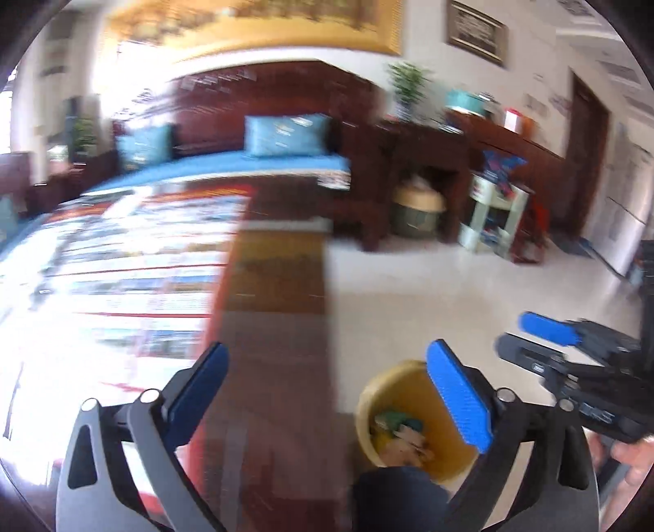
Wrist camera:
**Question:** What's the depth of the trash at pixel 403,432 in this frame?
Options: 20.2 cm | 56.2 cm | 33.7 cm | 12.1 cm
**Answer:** 56.2 cm

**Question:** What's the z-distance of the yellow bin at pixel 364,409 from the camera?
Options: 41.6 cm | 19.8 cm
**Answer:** 41.6 cm

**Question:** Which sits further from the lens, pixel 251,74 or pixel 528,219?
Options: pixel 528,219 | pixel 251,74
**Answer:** pixel 528,219

